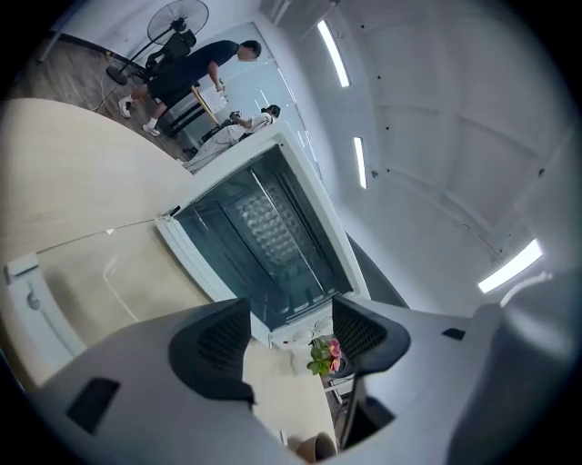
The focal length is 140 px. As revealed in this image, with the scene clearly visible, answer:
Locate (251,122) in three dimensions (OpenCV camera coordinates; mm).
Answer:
(-525, -1470, 1497)

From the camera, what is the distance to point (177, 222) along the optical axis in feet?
0.654

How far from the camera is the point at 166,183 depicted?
0.800 ft

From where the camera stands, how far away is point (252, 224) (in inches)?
17.91

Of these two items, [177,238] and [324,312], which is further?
[324,312]

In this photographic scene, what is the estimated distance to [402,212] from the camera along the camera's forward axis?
3109mm

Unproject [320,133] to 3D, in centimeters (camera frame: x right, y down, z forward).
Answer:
(75.5, -256.6, 303.9)

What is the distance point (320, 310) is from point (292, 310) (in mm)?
76

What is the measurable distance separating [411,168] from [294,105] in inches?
115.11

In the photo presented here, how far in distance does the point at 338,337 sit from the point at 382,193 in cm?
441.6

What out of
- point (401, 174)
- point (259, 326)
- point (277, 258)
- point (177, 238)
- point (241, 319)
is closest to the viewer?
point (241, 319)

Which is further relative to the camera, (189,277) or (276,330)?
(276,330)

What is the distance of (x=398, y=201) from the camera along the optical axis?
3.037m

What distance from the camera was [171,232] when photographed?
179 mm

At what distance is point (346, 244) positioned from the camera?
0.228m

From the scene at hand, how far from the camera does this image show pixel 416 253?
2.593 m

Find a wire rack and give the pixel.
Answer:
[266, 223]

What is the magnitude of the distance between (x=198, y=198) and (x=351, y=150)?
422.2 cm
